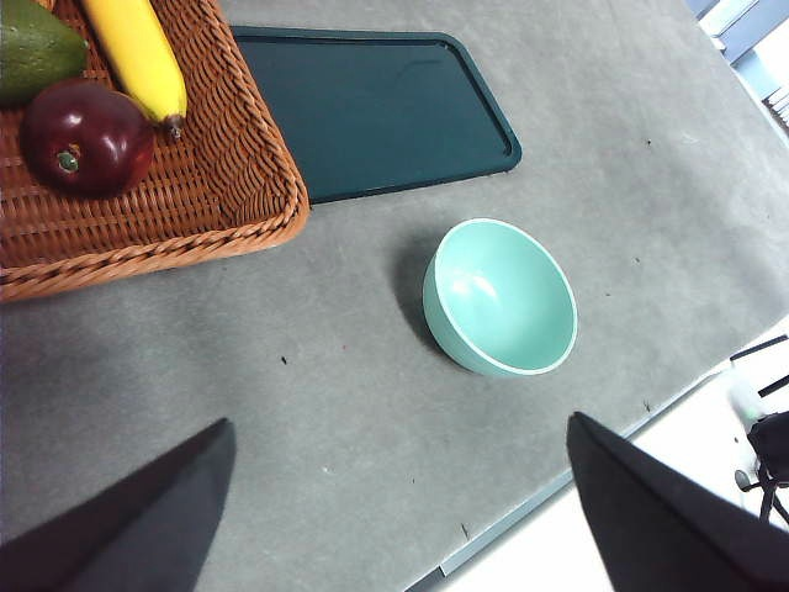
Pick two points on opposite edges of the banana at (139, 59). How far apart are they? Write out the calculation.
True span ≈ 3.8 cm
Edges: (115, 72), (171, 45)
Apparent span = √((171 - 115)² + (72 - 45)²) = 62 px
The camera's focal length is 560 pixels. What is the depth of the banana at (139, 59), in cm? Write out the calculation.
Distance = focal length × true span / apparent span = 560 × 3.8 / 62 = 34.3 cm
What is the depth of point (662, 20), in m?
0.874
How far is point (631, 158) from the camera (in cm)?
65.5
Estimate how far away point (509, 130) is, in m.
0.557
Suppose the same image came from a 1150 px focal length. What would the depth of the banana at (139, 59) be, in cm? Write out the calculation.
Distance = focal length × true span / apparent span = 1150 × 3.8 / 62 = 70.5 cm
